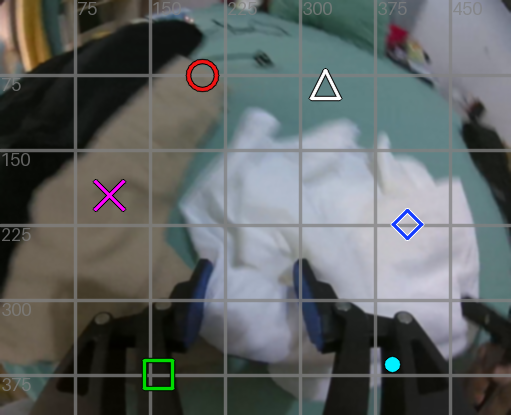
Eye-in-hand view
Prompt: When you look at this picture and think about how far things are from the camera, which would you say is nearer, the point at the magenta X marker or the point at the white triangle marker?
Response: the point at the magenta X marker

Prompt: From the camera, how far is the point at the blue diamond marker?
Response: 16.1 cm

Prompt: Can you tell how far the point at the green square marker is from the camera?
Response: 4.0 cm

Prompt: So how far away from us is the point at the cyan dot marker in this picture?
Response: 4.5 cm

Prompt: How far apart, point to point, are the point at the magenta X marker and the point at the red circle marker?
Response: 15.3 cm

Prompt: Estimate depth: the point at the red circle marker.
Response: 17.8 cm

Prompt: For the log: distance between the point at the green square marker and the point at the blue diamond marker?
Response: 20.7 cm

